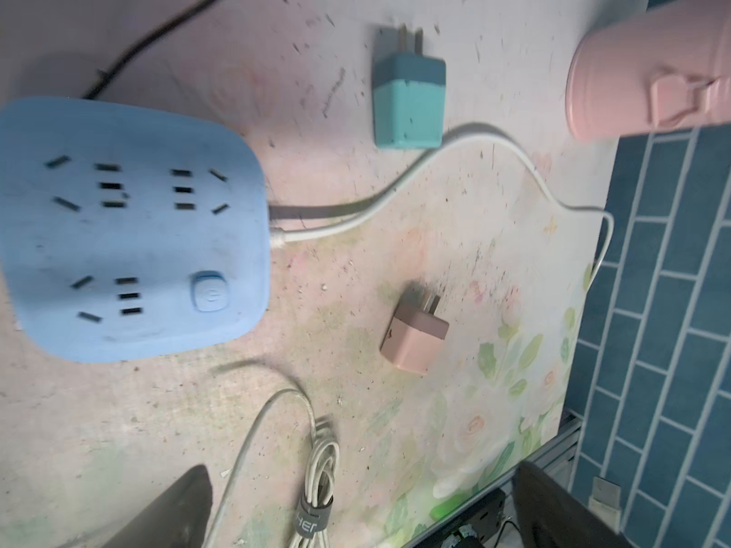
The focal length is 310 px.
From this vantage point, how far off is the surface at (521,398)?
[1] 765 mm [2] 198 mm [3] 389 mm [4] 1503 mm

[3] 389 mm

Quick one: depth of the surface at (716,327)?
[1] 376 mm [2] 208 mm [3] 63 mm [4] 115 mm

[1] 376 mm

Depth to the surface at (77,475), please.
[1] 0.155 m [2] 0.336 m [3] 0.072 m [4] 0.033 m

[1] 0.155 m

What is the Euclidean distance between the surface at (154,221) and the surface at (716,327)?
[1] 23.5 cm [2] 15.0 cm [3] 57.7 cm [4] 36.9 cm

[3] 57.7 cm

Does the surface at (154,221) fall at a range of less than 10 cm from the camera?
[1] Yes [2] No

[2] No

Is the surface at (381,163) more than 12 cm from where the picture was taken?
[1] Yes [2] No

[1] Yes

